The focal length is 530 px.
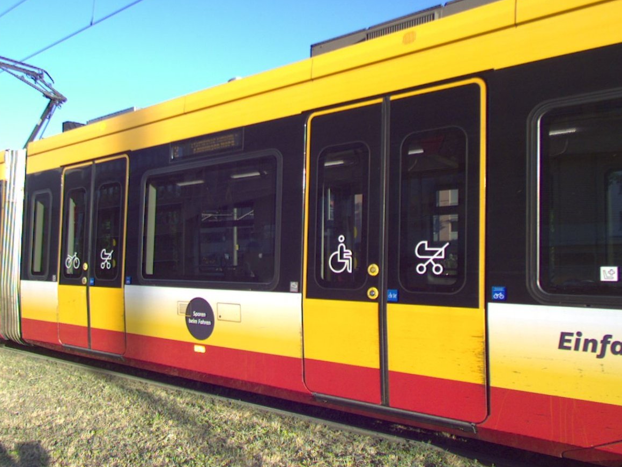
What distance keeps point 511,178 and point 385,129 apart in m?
1.03

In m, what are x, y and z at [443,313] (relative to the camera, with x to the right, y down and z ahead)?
(0.91, 0.55, 3.87)

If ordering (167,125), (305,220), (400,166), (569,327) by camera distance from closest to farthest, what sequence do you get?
(569,327) → (400,166) → (305,220) → (167,125)

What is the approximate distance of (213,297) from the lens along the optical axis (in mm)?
5187

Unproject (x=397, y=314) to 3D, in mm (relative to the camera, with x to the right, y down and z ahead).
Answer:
(631, 588, 4089)

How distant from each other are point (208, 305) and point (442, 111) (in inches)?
109

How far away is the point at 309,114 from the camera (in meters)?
4.67

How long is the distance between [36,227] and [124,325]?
279 cm

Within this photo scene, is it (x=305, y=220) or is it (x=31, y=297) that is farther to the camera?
(x=31, y=297)

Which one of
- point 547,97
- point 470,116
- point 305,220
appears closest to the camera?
point 547,97

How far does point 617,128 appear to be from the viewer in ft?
17.3

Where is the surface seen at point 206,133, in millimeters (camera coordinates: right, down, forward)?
(-1092, -1007, 5495)

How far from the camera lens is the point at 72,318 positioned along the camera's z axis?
6641mm

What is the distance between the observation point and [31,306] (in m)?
7.31

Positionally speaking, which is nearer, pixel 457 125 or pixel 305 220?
pixel 457 125

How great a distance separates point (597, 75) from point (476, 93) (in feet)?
2.27

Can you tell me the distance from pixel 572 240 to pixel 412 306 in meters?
1.11

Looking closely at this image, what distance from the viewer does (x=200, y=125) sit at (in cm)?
548

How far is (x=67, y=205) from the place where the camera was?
713cm

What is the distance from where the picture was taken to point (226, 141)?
17.6 ft

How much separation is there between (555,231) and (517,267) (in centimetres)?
32

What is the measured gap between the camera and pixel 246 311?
492 centimetres

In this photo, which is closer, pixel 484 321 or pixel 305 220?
pixel 484 321
